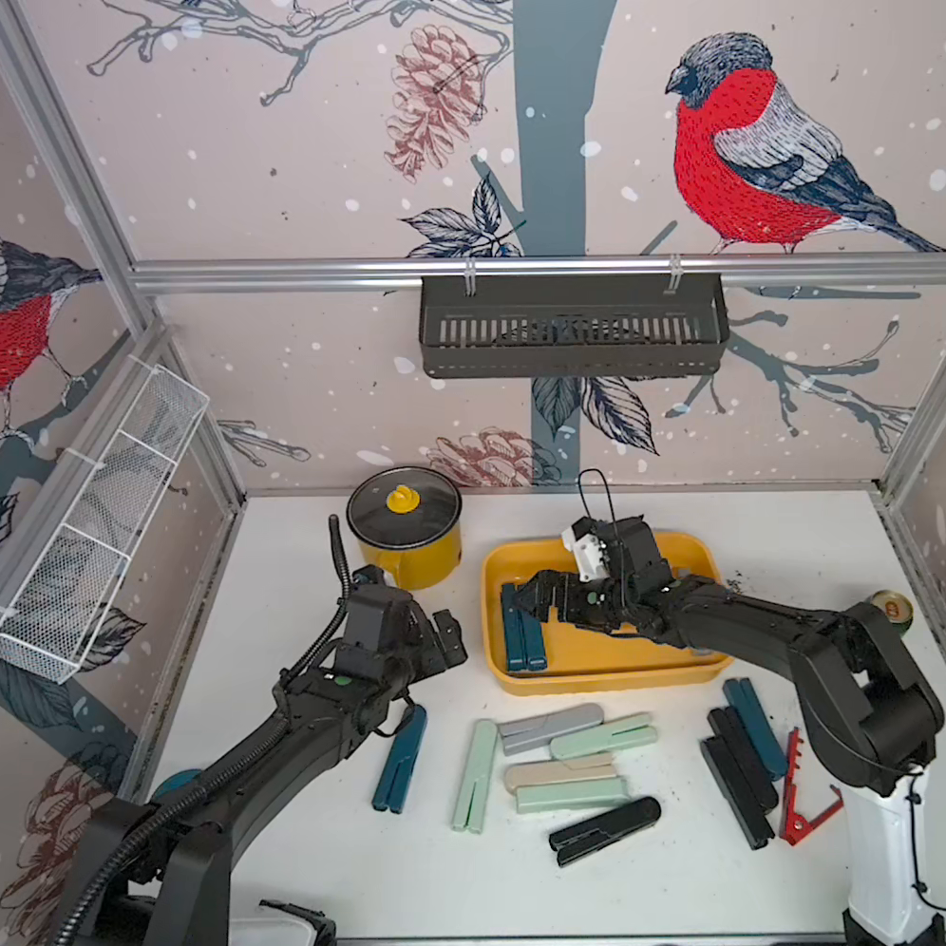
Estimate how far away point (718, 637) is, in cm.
68.4
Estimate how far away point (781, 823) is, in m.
0.857
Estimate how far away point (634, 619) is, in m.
0.774
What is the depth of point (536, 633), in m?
1.009
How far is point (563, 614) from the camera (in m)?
0.872
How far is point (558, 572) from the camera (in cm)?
89.3
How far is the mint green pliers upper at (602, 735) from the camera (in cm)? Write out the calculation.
Physical size ≈ 14.8 cm
Edges: (548, 746), (655, 724)
Size in the image = √((655 − 548)² + (746 − 724)²) = 109 px
Focal length ≈ 690 px
Depth = focal length × physical size / size in the image = 690 × 14.8 / 109 = 93.7 cm
